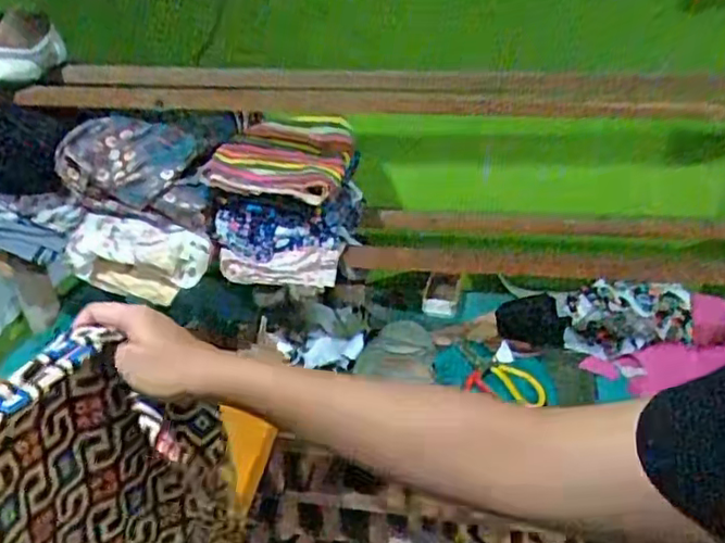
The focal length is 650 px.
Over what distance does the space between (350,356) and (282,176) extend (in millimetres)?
351

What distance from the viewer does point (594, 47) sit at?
3.158ft

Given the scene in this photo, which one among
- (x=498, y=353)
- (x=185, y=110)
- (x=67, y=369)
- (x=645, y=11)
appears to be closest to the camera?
(x=67, y=369)

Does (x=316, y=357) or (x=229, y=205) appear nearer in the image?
(x=229, y=205)

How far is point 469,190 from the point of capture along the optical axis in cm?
123.8

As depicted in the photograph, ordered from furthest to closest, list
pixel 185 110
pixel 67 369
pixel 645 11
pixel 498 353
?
1. pixel 498 353
2. pixel 185 110
3. pixel 645 11
4. pixel 67 369

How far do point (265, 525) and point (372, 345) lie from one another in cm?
51.2

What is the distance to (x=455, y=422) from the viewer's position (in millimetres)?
416

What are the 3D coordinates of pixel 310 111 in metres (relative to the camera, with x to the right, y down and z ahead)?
(-0.083, -0.255, 1.039)

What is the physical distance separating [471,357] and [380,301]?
27.7 cm

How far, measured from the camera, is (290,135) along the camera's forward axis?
3.561 ft

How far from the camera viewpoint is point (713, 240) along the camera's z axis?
45.90 inches

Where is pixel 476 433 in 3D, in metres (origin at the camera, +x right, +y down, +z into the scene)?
(0.072, 0.102, 0.409)

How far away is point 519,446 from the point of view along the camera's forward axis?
392 mm

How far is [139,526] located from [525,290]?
3.078ft

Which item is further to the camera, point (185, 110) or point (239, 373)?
point (185, 110)

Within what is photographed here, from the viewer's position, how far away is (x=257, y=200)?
0.946 meters

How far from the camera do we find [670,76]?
3.257 ft

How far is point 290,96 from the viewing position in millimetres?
1017

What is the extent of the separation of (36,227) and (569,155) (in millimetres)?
931

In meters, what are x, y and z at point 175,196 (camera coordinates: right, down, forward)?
(-0.269, -0.109, 0.939)

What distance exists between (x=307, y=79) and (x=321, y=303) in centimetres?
45.2

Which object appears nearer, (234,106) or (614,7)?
(614,7)
